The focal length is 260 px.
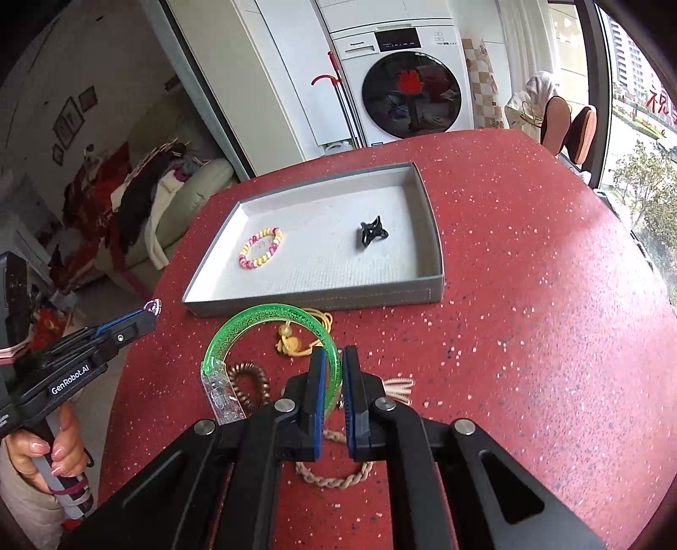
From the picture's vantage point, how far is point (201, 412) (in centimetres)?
22.0

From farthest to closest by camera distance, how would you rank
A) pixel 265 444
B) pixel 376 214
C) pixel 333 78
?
pixel 333 78
pixel 376 214
pixel 265 444

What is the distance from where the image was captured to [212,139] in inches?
44.52

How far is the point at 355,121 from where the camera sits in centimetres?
96.2

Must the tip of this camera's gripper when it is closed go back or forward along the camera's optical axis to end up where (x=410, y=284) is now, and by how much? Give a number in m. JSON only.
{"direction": "forward", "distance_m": 0.072}

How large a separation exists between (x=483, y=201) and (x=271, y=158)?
102.8 centimetres

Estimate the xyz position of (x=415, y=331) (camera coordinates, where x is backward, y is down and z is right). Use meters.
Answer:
(-0.210, 0.036, 0.071)

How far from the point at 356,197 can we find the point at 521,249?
0.232 metres

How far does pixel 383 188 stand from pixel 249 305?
0.245 metres

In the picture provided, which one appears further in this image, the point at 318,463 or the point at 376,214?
the point at 376,214

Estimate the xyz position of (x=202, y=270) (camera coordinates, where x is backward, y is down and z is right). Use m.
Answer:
(-0.320, -0.025, -0.173)

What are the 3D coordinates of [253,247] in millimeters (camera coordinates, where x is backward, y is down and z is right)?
(-356, -59, -111)

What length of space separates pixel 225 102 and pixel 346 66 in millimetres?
572

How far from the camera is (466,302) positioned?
8.26 inches

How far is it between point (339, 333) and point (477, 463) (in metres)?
0.190

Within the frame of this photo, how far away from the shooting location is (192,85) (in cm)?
74.9

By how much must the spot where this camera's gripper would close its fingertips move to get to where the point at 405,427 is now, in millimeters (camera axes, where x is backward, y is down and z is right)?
(69, 0, 19)

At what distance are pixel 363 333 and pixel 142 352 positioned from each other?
13.06 inches

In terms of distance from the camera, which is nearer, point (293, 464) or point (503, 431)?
point (503, 431)

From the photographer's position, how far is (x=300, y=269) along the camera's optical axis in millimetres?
295

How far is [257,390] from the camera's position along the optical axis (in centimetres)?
21.9

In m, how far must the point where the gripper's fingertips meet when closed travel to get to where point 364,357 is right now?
0.088

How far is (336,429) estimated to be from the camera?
180 millimetres

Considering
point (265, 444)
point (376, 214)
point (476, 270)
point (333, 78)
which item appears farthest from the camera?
point (333, 78)

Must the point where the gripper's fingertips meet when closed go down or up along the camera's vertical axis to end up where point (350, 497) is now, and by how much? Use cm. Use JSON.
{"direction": "down", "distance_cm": 11.2}

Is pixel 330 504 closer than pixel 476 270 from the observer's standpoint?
Yes

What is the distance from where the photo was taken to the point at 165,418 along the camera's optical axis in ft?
0.746
